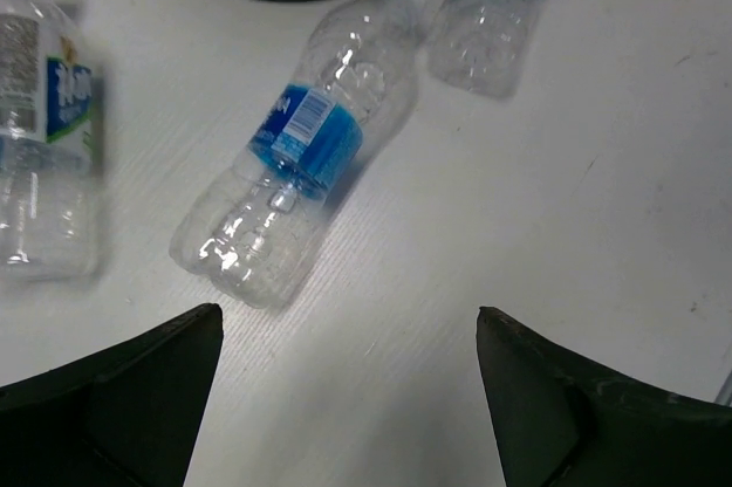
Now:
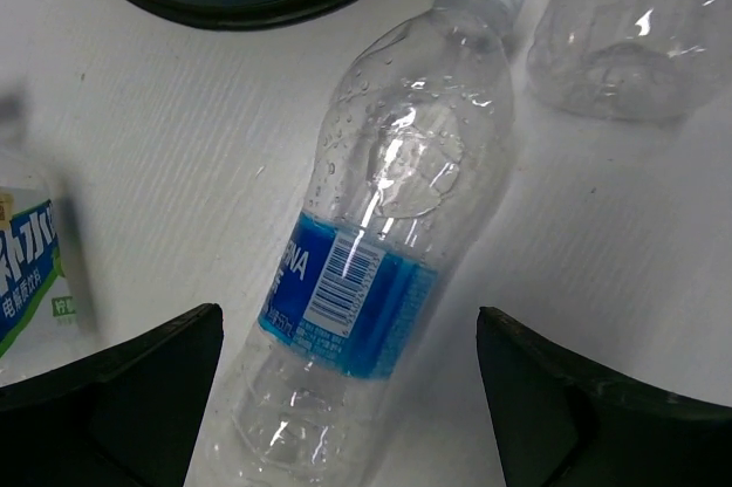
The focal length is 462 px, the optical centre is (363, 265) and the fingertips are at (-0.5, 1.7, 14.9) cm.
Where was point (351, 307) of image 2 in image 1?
[312, 129]
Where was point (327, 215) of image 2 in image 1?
[305, 83]
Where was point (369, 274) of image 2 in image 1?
[326, 112]
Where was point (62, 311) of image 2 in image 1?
[87, 143]
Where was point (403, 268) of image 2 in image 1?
[345, 116]
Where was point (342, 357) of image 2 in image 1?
[303, 157]
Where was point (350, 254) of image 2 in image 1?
[317, 99]
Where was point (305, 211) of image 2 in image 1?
[291, 82]
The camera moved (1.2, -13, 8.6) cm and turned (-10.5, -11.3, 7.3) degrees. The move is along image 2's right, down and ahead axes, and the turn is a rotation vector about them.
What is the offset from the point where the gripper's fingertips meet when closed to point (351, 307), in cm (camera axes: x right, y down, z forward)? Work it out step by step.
In image 1: (312, 129)
Lens distortion: small
With the camera's turn undone = (312, 129) rotated by (10.5, 11.3, -7.3) degrees = (379, 34)
Parallax in y = 34 - 307 = -273 px
Pixels from centre = 34 - 265 = -231 px
Depth = (focal length * move down - pixels from centre * move ahead) / parallax = (462 * (-13) - (-231) * 8.6) / (-273) = (-6006 - (-1986.6)) / (-273) = -4019.4 / (-273) = 14.7 cm
Right of the camera = (x - centre x) * depth / focal length = (351 - 363) * 14.7 / 462 = -0.4 cm
Down from the camera = (y - centre y) * depth / focal length = (307 - 265) * 14.7 / 462 = 1.3 cm
From the fingertips = (right, down, depth) - fingertips = (-0.4, 1.3, 14.7) - (-0.5, 1.7, 14.9) = (0.1, -0.4, -0.2) cm
If I closed now, would that point be between the fingertips? yes
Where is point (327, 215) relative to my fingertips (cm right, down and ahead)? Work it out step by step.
In image 1: (305, 83)
Lens distortion: small
With the camera's turn undone = (305, 83) rotated by (10.5, 11.3, -7.3) degrees = (365, -17)
Parallax in y = -17 - 215 = -232 px
Pixels from centre = -17 - 265 = -282 px
Depth = (focal length * move down - pixels from centre * move ahead) / parallax = (462 * (-13) - (-282) * 8.6) / (-232) = (-6006 - (-2425.2)) / (-232) = -3580.8 / (-232) = 15.4 cm
Right of the camera = (x - centre x) * depth / focal length = (327 - 363) * 15.4 / 462 = -1.2 cm
Down from the camera = (y - centre y) * depth / focal length = (215 - 265) * 15.4 / 462 = -1.7 cm
From the fingertips = (right, down, depth) - fingertips = (-1.2, -1.7, 15.4) - (-0.5, 1.7, 14.9) = (-0.7, -3.4, 0.5) cm
If I closed now, would that point be between the fingertips? no
